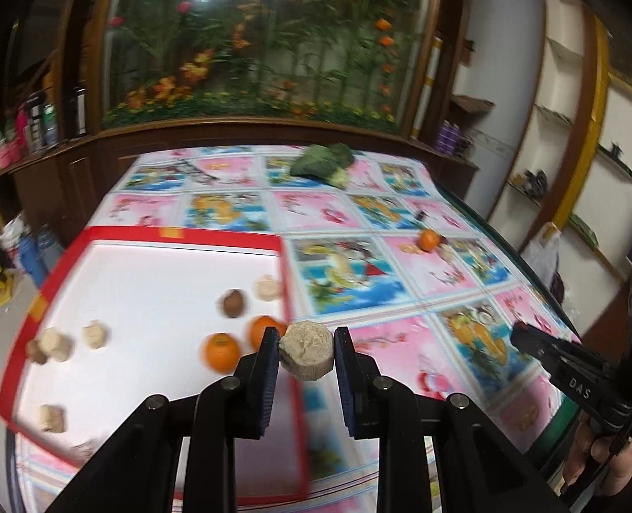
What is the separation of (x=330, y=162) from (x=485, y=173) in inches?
58.91

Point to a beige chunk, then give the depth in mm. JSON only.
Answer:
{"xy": [307, 354], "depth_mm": 108}

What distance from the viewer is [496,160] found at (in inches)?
50.70

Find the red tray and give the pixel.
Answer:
[281, 276]

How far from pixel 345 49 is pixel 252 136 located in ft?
2.305

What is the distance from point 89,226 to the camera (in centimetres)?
22.1

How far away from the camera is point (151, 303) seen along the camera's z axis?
0.654ft

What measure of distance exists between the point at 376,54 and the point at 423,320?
1460 millimetres

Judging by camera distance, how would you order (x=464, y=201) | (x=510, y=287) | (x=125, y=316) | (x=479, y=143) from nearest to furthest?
(x=125, y=316) < (x=510, y=287) < (x=479, y=143) < (x=464, y=201)

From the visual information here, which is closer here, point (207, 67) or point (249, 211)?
point (249, 211)

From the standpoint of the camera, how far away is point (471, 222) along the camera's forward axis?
0.521m

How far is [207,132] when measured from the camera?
1.037 metres

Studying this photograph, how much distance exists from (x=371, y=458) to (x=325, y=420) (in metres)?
0.046

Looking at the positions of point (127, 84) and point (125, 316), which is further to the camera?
point (127, 84)

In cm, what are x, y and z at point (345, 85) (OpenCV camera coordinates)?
(16.9, -93.3, 116.7)

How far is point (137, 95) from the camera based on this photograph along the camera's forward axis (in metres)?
0.836

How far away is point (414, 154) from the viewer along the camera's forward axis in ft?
4.522

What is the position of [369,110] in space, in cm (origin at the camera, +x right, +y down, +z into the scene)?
(30.8, -82.7, 127.0)

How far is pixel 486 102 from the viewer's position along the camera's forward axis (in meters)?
1.215
